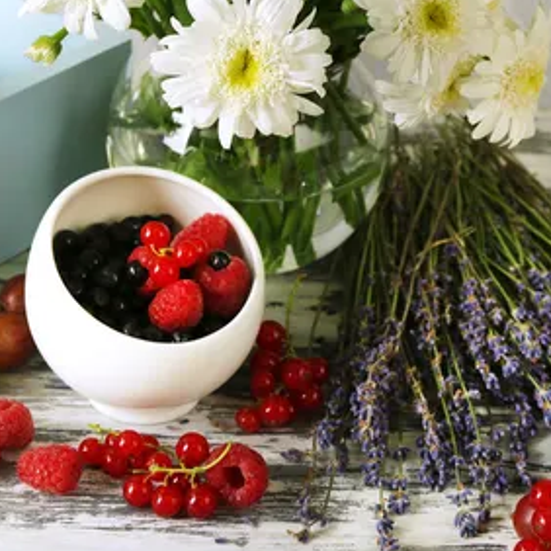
Input: need width of the white ceramic bowl
Report lengths in centimetres.
Output: 9.0 cm
Input: would the red raspberry at (237, 475) be more than 0.87 cm across
Output: yes
Input: What width must the gripper clear to close on the glass vase in centimetres?
Output: 11.5 cm
Input: How far is the glass vase at (270, 169) away from the red raspberry at (237, 475) in centimetres?
Output: 13.4 cm
